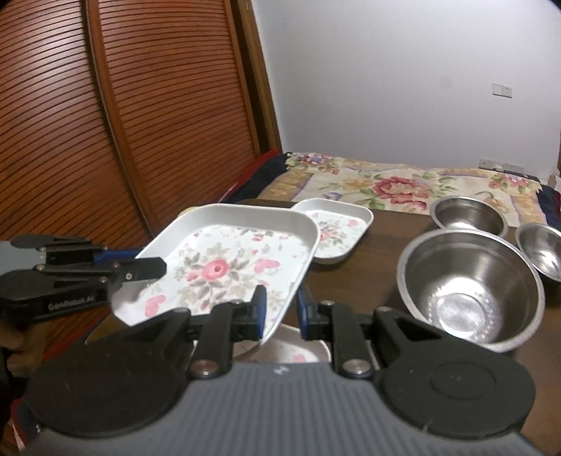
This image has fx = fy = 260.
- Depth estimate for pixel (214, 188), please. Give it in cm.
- Roughly 110.7 cm.
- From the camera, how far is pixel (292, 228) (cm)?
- I'd say 20.4 cm.
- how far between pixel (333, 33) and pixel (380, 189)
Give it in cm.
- Just about 140.0 cm.
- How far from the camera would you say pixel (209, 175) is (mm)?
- 1070 mm from the camera.
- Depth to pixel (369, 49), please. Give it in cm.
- I'd say 149.5 cm.
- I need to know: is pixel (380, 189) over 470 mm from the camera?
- yes
